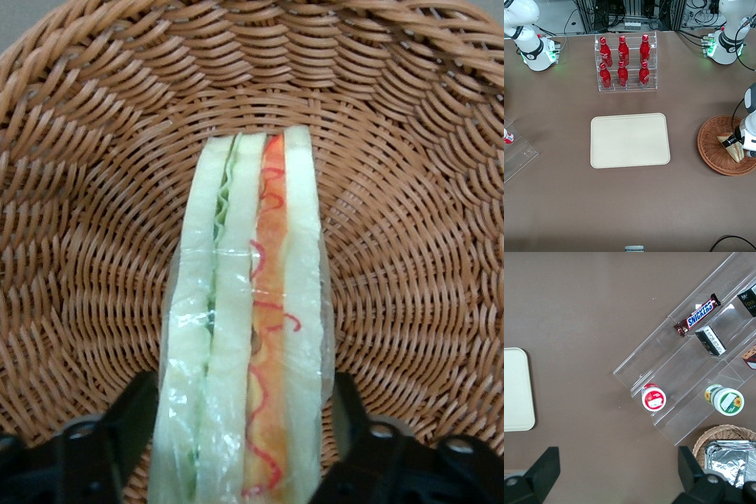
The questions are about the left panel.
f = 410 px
Using the gripper's own axes, the move from the fingertips to the sandwich @ <247, 304> is 0.003 meters to the right, 0.042 meters up and 0.027 meters back.
